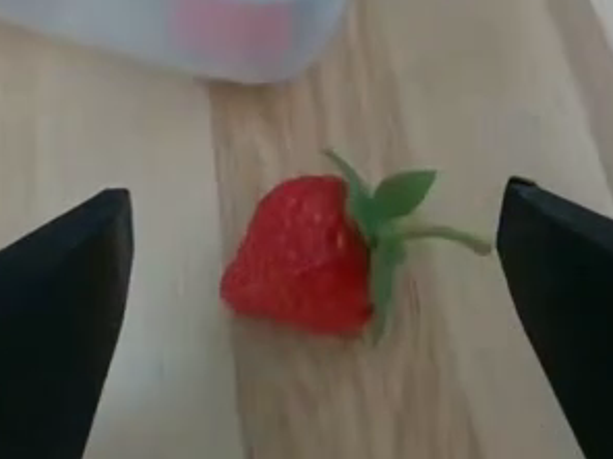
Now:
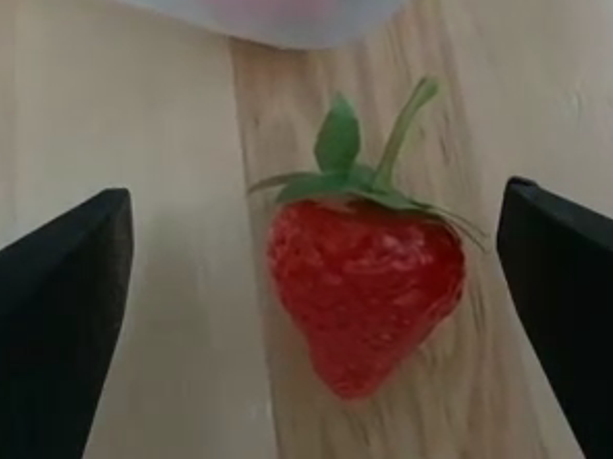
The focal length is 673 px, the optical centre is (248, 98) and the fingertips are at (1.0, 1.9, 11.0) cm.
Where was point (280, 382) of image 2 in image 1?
[242, 365]
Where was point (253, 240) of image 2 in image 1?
[223, 245]
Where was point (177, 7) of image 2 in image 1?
[161, 55]
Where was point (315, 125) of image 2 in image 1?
[277, 146]
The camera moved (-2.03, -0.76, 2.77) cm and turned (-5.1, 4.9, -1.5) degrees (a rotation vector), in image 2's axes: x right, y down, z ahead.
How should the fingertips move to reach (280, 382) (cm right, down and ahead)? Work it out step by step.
In image 1: (242, 365)
Lens distortion: small
With the camera's turn undone = (242, 365) rotated by (5.1, -4.9, 1.5) degrees = (179, 298)
Shift in x = 179 - 280 = -101 px
Pixels from centre = 179 - 248 = -69 px
Depth = (focal length * move right - pixels from centre * move ahead) / shift = (673 * (-2.03) - (-69) * 2.77) / (-101) = (-1366.19 - (-191.13)) / (-101) = -1175.06 / (-101) = 11.6 cm
Right of the camera = (x - centre x) * depth / focal length = (280 - 248) * 11.6 / 673 = 0.6 cm
Down from the camera = (y - centre y) * depth / focal length = (382 - 98) * 11.6 / 673 = 4.9 cm
From the fingertips = (right, down, depth) - fingertips = (0.6, 4.9, 11.6) - (1.0, 1.9, 11.0) = (-0.4, 3.0, 0.6) cm
Between the fingers? no
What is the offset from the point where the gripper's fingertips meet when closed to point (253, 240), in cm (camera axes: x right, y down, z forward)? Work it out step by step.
In image 1: (223, 245)
Lens distortion: small
With the camera's turn undone = (223, 245) rotated by (5.1, -4.9, 1.5) degrees = (163, 183)
Shift in x = 163 - 253 = -90 px
Pixels from centre = 163 - 248 = -85 px
Depth = (focal length * move right - pixels from centre * move ahead) / shift = (673 * (-2.03) - (-85) * 2.77) / (-90) = (-1366.19 - (-235.45)) / (-90) = -1130.74 / (-90) = 12.6 cm
Right of the camera = (x - centre x) * depth / focal length = (253 - 248) * 12.6 / 673 = 0.1 cm
Down from the camera = (y - centre y) * depth / focal length = (240 - 98) * 12.6 / 673 = 2.7 cm
From the fingertips = (right, down, depth) - fingertips = (0.1, 2.7, 12.6) - (1.0, 1.9, 11.0) = (-0.9, 0.8, 1.6) cm
Between the fingers? maybe
